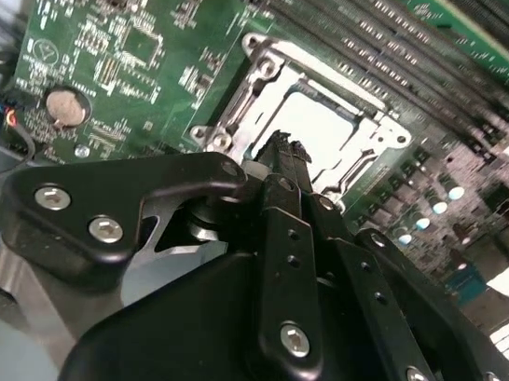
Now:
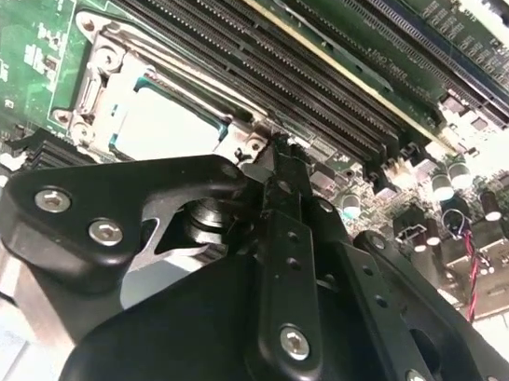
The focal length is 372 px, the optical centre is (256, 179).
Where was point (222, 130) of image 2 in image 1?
[354, 127]
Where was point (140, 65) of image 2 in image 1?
[293, 74]
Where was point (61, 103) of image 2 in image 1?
[201, 120]
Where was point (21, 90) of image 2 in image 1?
[165, 111]
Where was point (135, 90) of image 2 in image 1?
[285, 97]
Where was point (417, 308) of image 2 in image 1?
on the gripper
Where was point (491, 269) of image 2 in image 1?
out of view
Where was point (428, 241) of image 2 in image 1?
out of view
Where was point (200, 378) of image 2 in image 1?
on the gripper
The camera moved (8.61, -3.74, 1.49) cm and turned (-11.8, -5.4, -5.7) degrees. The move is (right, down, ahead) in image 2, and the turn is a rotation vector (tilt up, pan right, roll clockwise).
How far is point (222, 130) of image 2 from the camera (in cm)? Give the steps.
Match in image 1: (354, 127)
Lens distortion: small
Without the rotation = (354, 127) rotated by (11.8, 5.4, 5.7) degrees = (408, 55)
Shift in x = 408 − 222 = 186 px
Pixels from centre = 408 − 256 = 152 px
Depth = (focal length × move right − pixels from centre × move ahead) ÷ shift = (372 × 8.61 − 152 × 1.49) ÷ 186 = (3202.92 − 226.48) ÷ 186 = 2976.44 ÷ 186 = 16.0 cm
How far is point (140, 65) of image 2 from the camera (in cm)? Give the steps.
Match in image 1: (293, 74)
Lens distortion: small
Without the rotation = (293, 74) rotated by (11.8, 5.4, 5.7) degrees = (349, -11)
Shift in x = 349 − 140 = 209 px
Pixels from centre = 349 − 256 = 93 px
Depth = (focal length × move right − pixels from centre × move ahead) ÷ shift = (372 × 8.61 − 93 × 1.49) ÷ 209 = (3202.92 − 138.57) ÷ 209 = 3064.35 ÷ 209 = 14.7 cm
